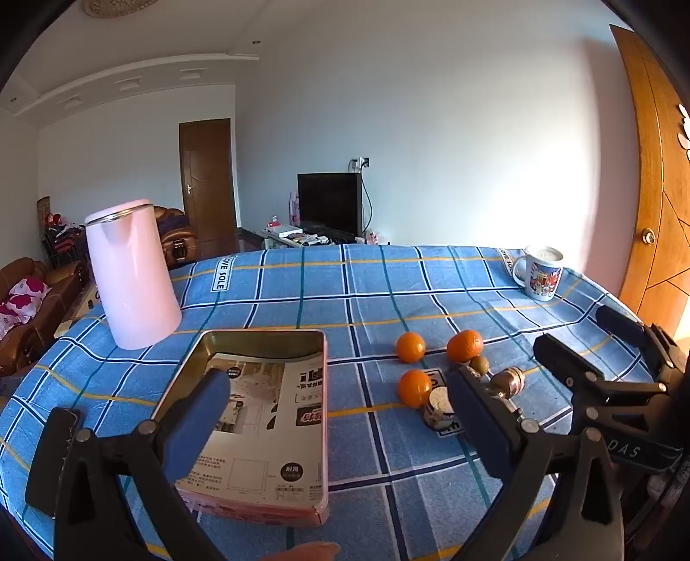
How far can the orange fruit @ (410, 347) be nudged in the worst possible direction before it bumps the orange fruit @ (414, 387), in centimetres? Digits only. 4
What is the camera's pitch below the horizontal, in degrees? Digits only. 24
